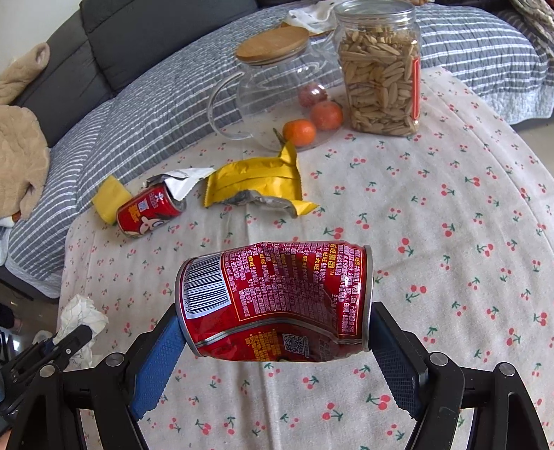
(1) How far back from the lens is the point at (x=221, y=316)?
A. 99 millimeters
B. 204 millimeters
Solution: A
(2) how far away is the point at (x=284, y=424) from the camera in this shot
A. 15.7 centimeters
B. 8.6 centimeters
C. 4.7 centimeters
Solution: A
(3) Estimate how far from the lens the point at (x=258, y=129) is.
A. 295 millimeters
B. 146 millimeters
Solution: A
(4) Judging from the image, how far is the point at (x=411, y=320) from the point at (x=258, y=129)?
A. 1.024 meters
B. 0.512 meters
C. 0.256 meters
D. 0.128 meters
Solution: C
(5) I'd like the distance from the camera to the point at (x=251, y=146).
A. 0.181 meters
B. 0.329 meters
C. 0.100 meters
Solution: B
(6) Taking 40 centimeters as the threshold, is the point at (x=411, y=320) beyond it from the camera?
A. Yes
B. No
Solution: B
